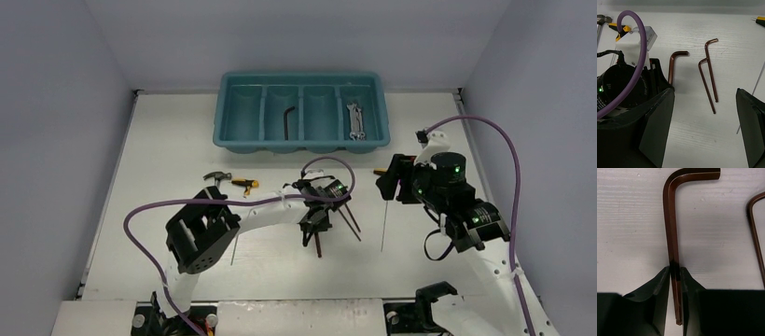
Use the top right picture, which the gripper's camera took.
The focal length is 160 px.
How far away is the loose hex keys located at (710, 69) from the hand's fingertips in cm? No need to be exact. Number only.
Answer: 23
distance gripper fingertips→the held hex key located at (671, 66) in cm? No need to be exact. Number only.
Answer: 27
